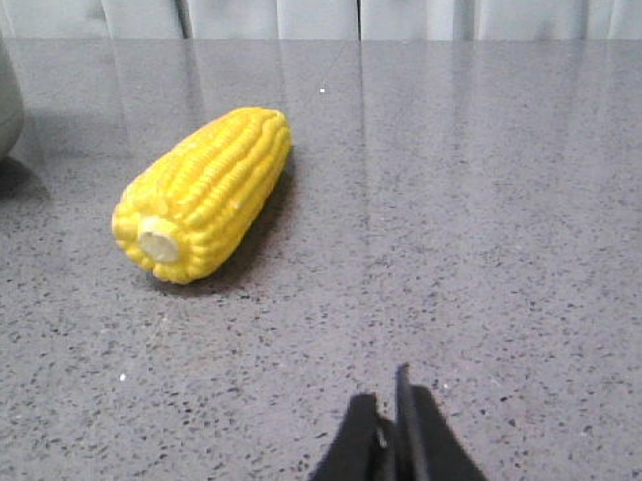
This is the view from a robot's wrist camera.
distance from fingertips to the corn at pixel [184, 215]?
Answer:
~0.181 metres
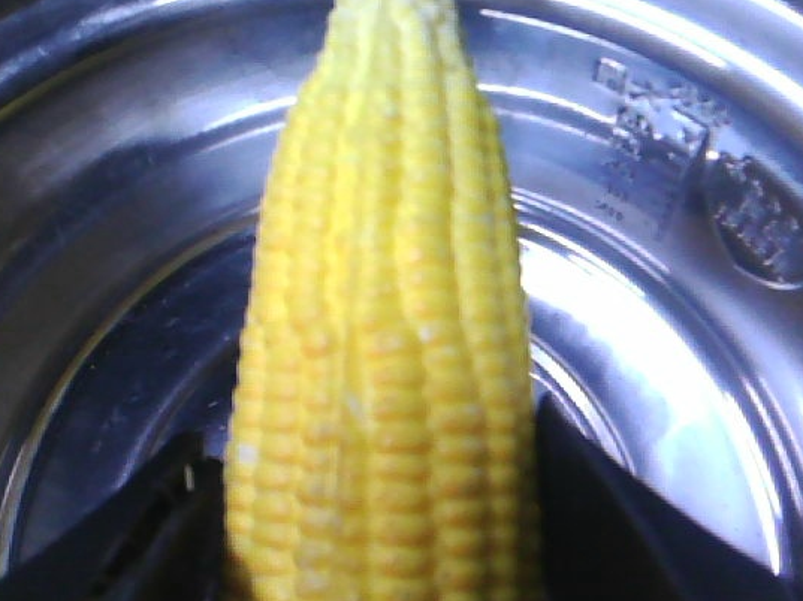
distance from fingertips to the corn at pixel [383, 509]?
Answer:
~0.032 metres
